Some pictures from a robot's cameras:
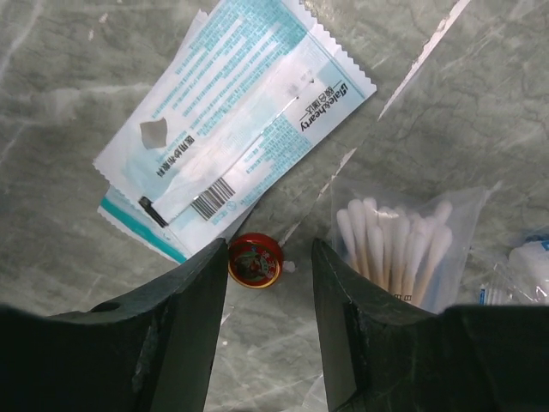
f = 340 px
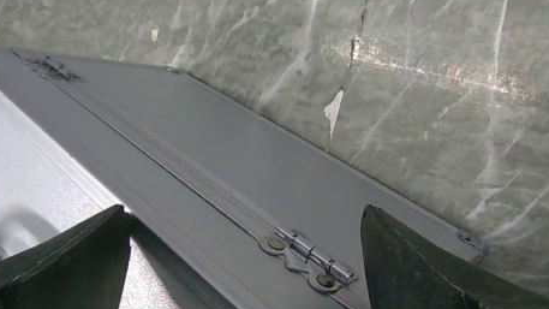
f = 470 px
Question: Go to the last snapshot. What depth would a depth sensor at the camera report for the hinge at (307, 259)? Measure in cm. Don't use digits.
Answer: sixteen centimetres

